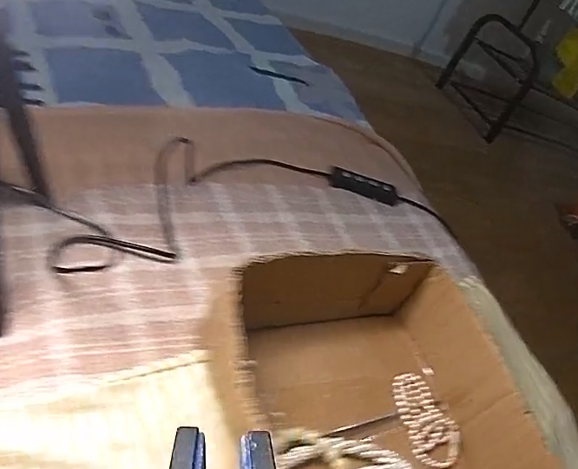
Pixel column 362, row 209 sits 48.9 centimetres from the camera.
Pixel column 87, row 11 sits 62.4 centimetres from the camera.
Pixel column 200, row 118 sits 49.1 centimetres from the camera.
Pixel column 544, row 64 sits 178.9 centimetres from the camera.
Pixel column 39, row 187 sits 33.4 centimetres from the camera.
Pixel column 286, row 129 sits 53.9 centimetres from the camera.
